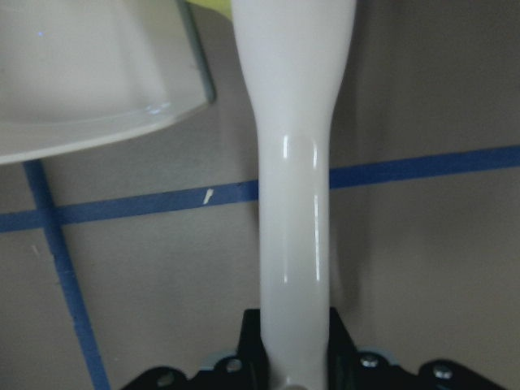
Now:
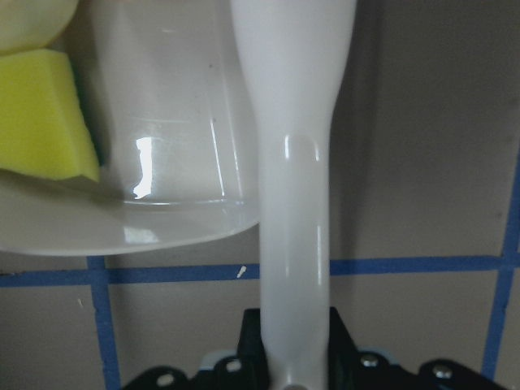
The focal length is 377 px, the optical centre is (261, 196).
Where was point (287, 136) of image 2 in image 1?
moved
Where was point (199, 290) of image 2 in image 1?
[163, 223]
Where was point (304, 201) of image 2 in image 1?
moved
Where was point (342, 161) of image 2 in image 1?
hidden
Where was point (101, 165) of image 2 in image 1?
moved
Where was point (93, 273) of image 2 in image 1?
[42, 214]
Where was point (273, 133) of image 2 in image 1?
moved
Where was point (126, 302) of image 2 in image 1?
[84, 245]
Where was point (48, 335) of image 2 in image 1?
[9, 290]
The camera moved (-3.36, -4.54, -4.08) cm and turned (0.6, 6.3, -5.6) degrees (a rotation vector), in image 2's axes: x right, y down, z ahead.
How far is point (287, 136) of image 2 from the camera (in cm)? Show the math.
In image 1: it moved, so can't triangulate
Estimated depth ~ 11.8 cm
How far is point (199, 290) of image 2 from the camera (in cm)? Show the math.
In image 1: (163, 223)
Lens distortion: small
With the camera's turn undone = (163, 223) rotated by (-0.6, -6.3, 5.6) degrees = (115, 216)
Parallax in x = 115 - 199 = -84 px
Pixels from centre = 115 - 261 = -146 px
Depth = (focal length * move right - pixels from centre * move ahead) / parallax = (377 * (-3.36) - (-146) * (-4.08)) / (-84) = (-1266.72 - 595.68) / (-84) = -1862.4 / (-84) = 22.2 cm
